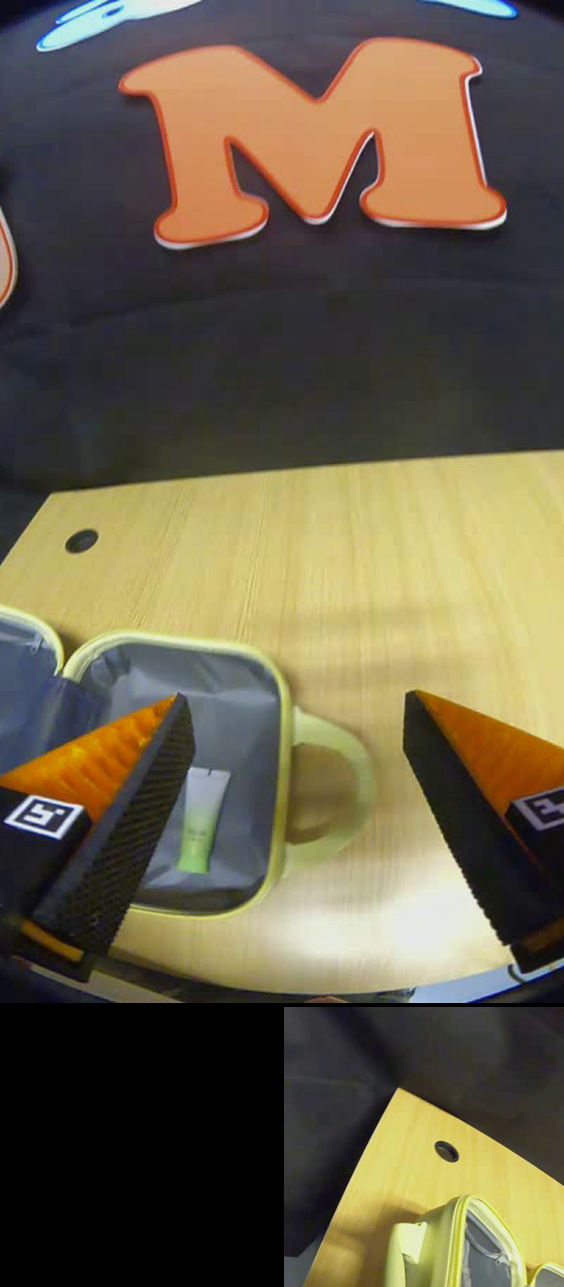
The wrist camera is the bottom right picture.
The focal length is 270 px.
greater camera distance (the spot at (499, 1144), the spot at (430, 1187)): The spot at (499, 1144).
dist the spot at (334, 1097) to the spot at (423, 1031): 10.3 inches.
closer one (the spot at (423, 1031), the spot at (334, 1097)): The spot at (423, 1031).
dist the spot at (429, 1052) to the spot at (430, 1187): 12.4 inches.
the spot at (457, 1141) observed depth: 24.4 inches.
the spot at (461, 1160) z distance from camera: 22.7 inches.
